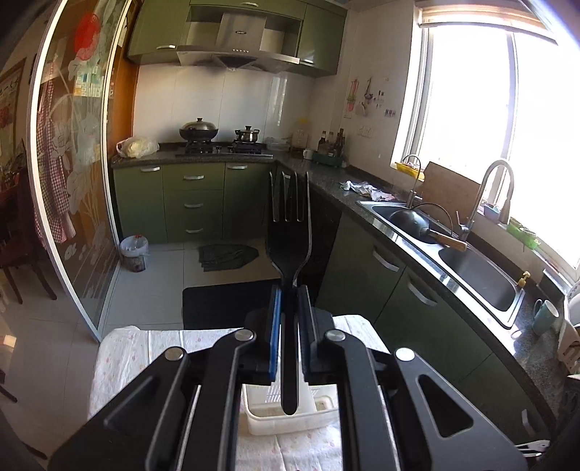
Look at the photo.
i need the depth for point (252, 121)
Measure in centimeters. approx. 193.5 centimeters
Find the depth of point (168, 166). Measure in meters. approx. 1.369 meters
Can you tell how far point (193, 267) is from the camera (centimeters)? approx. 162.6 centimeters
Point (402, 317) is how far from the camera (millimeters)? approx. 655 millimeters
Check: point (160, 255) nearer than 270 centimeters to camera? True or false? true
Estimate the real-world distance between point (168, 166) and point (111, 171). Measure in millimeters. approx. 477 millimeters
